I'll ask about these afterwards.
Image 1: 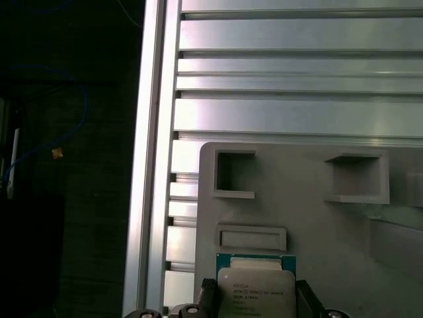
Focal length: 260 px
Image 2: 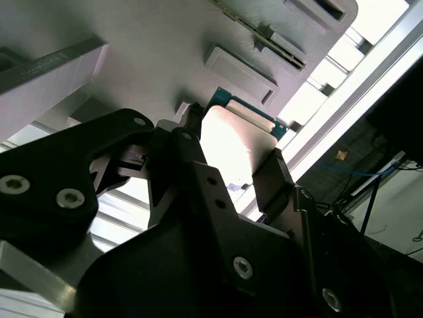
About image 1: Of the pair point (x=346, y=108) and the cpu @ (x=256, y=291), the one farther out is point (x=346, y=108).
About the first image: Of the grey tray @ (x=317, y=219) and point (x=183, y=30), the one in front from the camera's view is the grey tray @ (x=317, y=219).
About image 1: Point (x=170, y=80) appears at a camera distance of 250 millimeters.
